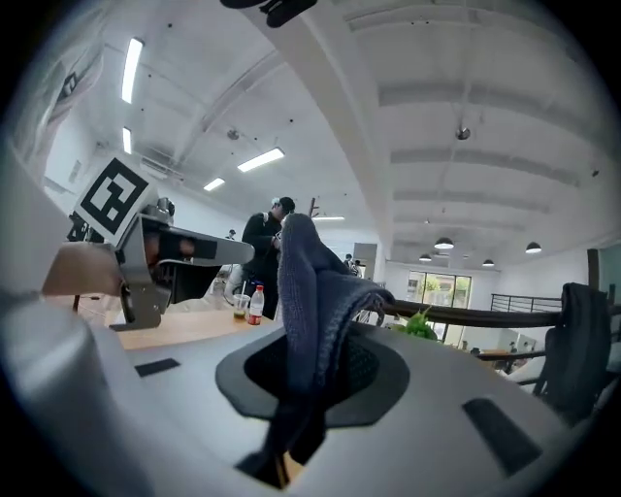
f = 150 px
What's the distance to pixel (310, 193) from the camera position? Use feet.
15.4
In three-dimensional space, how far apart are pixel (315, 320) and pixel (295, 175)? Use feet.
14.3
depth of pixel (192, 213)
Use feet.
13.5
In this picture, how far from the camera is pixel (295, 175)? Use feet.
12.8
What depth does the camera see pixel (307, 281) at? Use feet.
0.3
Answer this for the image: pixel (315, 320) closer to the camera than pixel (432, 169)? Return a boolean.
True
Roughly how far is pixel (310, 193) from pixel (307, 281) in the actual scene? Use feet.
16.2
